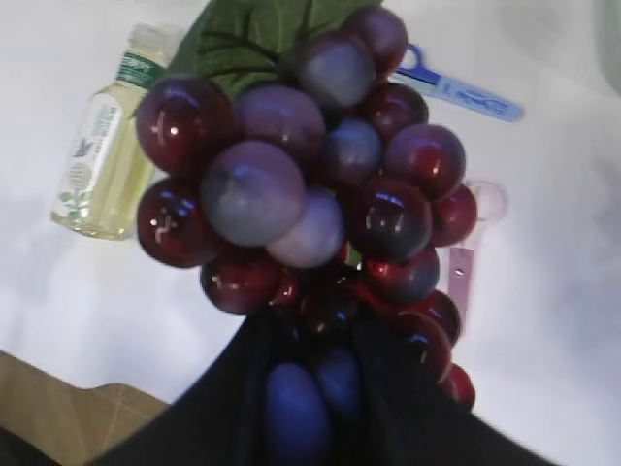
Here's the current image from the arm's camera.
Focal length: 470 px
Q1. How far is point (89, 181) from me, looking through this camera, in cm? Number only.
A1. 43.5

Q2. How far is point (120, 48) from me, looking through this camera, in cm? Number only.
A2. 51.7

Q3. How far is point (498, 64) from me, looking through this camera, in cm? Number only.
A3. 38.7

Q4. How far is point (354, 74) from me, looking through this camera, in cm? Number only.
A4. 10.0

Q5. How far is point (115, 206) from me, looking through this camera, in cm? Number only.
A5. 45.6

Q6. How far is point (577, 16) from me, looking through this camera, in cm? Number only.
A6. 37.1

